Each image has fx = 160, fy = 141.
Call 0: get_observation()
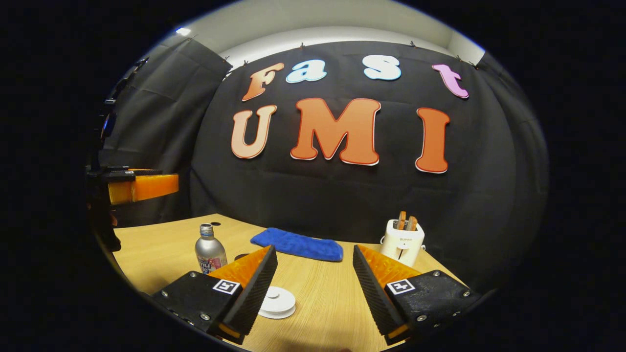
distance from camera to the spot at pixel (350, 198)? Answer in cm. 57.5
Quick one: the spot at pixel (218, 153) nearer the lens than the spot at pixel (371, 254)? No
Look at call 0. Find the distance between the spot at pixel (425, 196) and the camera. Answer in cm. 47.0
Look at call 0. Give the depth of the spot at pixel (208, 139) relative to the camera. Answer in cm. 80.4
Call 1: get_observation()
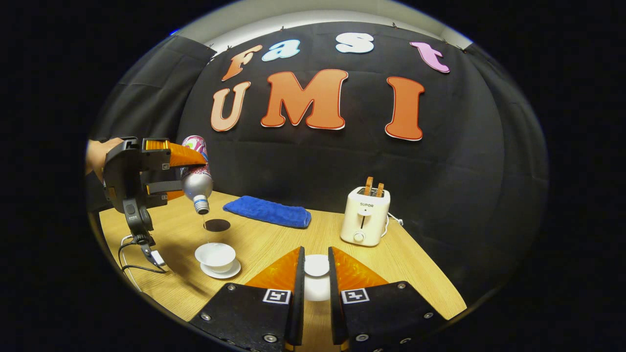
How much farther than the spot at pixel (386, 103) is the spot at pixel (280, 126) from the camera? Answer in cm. 14.6
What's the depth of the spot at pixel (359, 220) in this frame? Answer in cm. 37.6
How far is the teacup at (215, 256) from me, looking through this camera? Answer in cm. 20.8
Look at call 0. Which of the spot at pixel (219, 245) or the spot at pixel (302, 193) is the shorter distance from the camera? spot at pixel (219, 245)
